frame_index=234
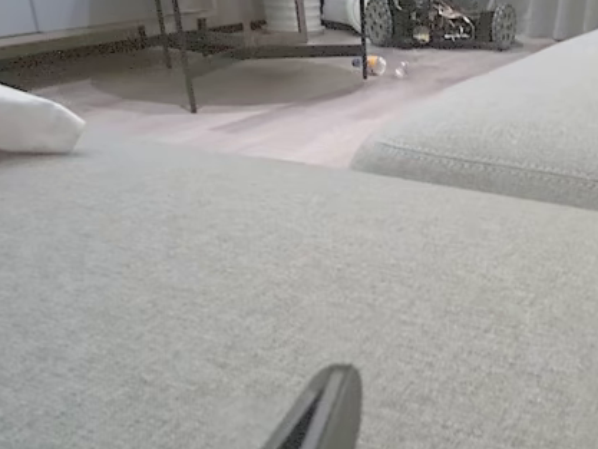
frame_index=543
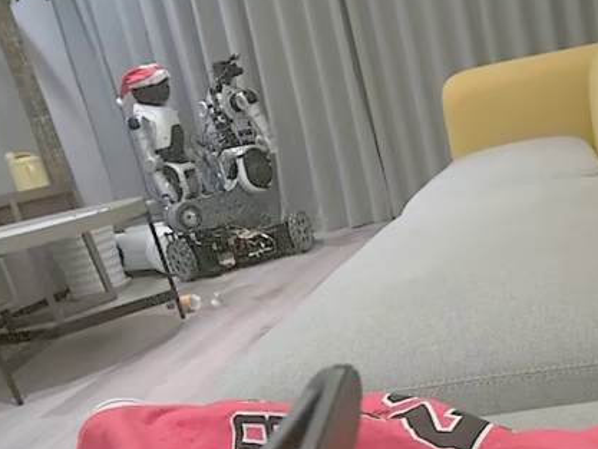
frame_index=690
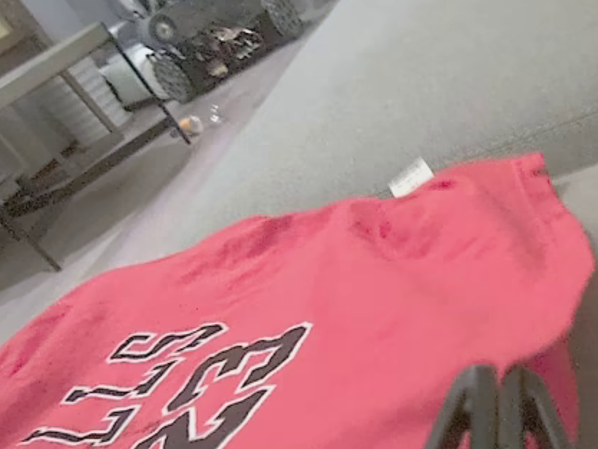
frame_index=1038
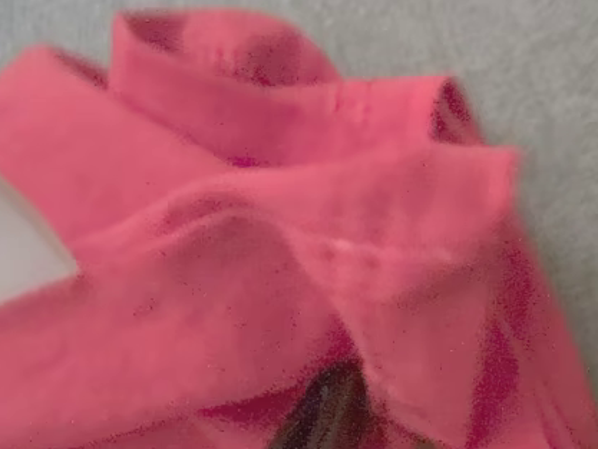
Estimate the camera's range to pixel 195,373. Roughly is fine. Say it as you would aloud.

ten centimetres

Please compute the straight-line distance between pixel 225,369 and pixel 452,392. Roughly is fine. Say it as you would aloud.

three centimetres

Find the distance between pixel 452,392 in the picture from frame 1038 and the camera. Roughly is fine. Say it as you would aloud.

nine centimetres

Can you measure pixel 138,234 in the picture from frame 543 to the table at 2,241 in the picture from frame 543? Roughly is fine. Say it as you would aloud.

one hundred sixty centimetres

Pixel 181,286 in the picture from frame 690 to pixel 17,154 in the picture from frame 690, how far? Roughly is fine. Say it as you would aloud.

three hundred four centimetres

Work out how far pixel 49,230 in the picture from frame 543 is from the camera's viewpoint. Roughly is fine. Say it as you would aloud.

two hundred thirty centimetres

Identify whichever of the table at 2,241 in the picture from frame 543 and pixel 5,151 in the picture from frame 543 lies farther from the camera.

pixel 5,151 in the picture from frame 543

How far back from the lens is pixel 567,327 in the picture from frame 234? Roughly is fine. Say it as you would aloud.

twenty centimetres

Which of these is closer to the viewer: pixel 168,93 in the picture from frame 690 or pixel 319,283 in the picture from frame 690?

pixel 319,283 in the picture from frame 690

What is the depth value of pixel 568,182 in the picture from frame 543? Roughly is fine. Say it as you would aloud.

one hundred forty-nine centimetres

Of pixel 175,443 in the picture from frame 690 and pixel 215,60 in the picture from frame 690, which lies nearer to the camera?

pixel 175,443 in the picture from frame 690

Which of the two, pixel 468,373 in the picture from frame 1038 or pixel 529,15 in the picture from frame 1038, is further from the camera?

pixel 529,15 in the picture from frame 1038

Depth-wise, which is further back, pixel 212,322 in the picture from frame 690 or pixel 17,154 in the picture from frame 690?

pixel 17,154 in the picture from frame 690

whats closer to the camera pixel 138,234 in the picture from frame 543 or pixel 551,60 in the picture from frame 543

pixel 551,60 in the picture from frame 543

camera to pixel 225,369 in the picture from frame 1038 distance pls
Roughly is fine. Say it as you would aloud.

ten centimetres

